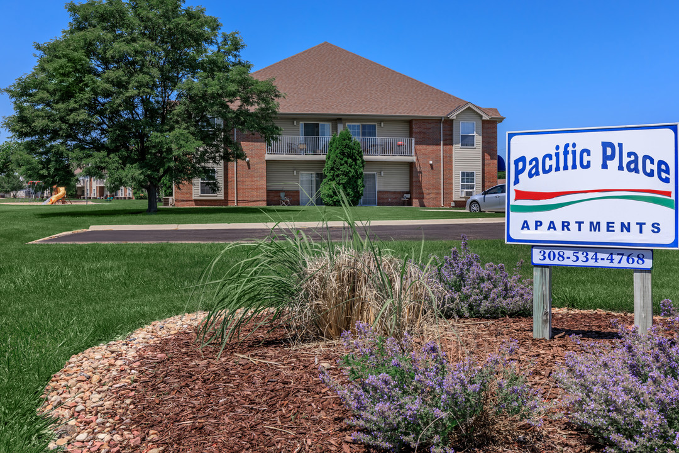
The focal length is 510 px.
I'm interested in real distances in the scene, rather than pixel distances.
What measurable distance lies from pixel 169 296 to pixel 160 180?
21.6 m

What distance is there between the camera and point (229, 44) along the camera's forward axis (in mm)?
26984

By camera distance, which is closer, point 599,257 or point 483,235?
point 599,257

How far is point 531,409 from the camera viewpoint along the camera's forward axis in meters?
2.36

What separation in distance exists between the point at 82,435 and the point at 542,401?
2.45 metres

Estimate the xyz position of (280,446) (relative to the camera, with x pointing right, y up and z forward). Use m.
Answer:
(-0.28, -1.04, 2.43)

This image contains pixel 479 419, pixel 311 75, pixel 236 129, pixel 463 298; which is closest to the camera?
pixel 479 419

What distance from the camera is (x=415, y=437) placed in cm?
227

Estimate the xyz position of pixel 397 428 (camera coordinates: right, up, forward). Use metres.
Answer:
(0.26, -0.91, 2.32)

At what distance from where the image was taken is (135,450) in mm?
2578

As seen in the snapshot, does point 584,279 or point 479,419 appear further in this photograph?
point 584,279

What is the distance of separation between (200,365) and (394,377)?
155 cm

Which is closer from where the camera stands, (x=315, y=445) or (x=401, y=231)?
(x=315, y=445)

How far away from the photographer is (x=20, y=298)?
20.9 ft

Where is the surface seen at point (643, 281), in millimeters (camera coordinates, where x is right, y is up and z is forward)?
(2090, -378, 3518)

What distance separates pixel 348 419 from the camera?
2.59 m

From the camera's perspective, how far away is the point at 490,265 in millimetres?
4746

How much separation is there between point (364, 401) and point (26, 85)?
2712cm

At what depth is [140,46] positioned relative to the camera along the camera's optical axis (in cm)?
2388

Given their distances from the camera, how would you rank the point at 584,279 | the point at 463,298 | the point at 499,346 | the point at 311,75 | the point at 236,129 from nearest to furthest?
the point at 499,346, the point at 463,298, the point at 584,279, the point at 236,129, the point at 311,75

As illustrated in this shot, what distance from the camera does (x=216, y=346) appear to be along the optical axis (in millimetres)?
3789

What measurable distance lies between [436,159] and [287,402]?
105ft

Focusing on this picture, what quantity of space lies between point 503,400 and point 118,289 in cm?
571
